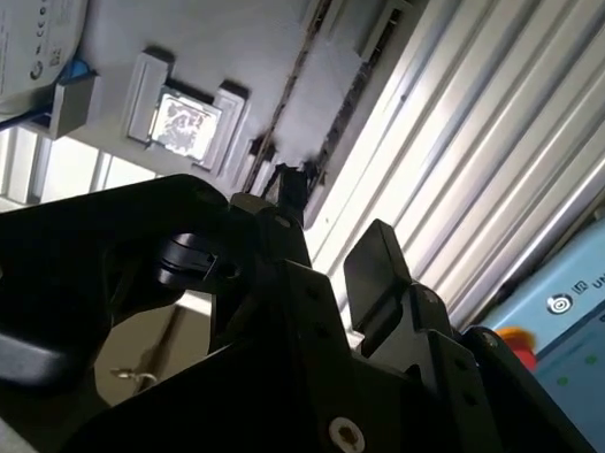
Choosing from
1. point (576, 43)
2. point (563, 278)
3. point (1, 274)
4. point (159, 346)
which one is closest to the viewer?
point (1, 274)

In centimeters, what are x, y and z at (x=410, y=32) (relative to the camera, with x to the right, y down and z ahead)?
(6.0, -10.8, 25.4)

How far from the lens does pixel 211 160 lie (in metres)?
0.291

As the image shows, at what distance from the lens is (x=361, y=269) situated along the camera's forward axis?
14.1 cm

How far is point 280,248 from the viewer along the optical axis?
0.341 feet

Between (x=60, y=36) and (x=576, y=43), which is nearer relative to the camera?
(x=60, y=36)

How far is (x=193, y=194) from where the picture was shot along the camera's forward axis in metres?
0.107

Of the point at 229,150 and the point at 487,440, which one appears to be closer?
the point at 487,440

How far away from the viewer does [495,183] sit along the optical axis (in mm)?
304

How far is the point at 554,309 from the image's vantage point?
30.9 cm

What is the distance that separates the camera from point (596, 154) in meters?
0.291

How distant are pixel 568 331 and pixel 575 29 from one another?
20.6 centimetres

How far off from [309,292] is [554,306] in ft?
0.932

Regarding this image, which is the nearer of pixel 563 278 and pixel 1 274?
pixel 1 274

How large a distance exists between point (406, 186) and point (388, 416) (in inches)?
9.69

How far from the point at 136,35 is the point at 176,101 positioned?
0.140 ft

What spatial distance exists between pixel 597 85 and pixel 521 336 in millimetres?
172

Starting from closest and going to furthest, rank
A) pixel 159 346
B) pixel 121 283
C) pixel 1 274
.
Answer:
pixel 1 274 → pixel 121 283 → pixel 159 346

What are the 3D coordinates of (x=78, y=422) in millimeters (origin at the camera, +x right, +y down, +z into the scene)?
(-31, 27, 63)

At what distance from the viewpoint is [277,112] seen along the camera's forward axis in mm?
282

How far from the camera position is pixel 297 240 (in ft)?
0.367

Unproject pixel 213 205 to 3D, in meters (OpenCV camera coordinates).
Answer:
(-0.021, -0.005, 0.107)

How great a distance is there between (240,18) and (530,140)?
0.638 feet
